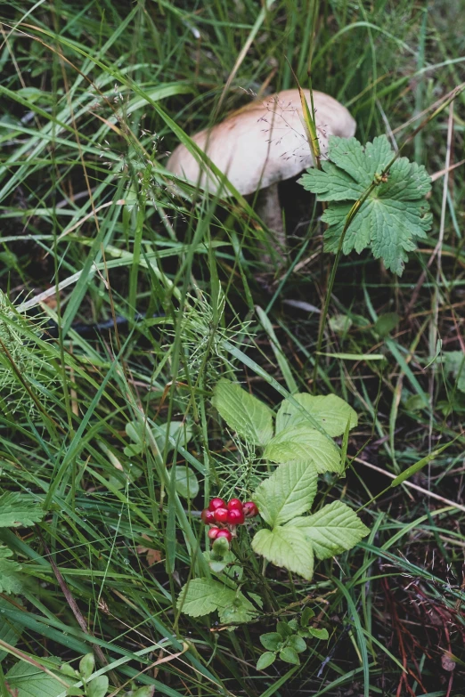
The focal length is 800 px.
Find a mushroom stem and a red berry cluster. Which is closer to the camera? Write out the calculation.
Mushroom stem: at (273, 220), depth ≈ 59.5 cm
Red berry cluster: at (227, 516), depth ≈ 37.4 cm
Compare the depths: 37.4 < 59.5
Closer: red berry cluster
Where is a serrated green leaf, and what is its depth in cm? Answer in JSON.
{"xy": [381, 205], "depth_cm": 47.4}
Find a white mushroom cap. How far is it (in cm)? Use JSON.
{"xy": [263, 142], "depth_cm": 51.1}
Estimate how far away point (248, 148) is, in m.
0.52
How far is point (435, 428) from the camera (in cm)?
52.0
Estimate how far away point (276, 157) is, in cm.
51.2
